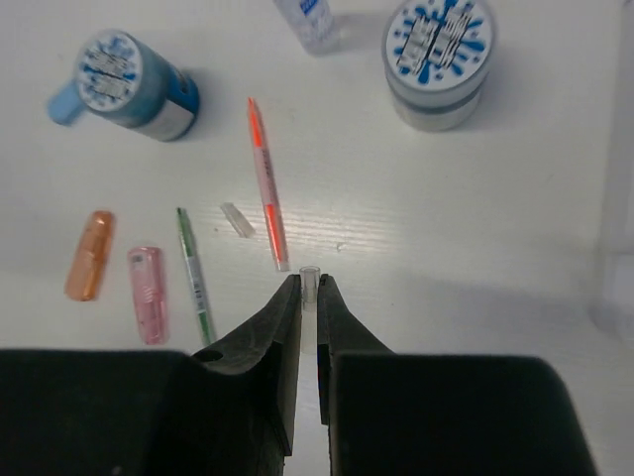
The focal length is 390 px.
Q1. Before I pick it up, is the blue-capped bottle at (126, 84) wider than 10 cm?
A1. No

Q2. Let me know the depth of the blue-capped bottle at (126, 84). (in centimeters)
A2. It's 27.6 cm away.

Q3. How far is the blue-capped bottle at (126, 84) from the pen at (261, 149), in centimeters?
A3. Just about 10.6 cm.

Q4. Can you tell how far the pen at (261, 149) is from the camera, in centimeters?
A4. I'd say 31.5 cm.

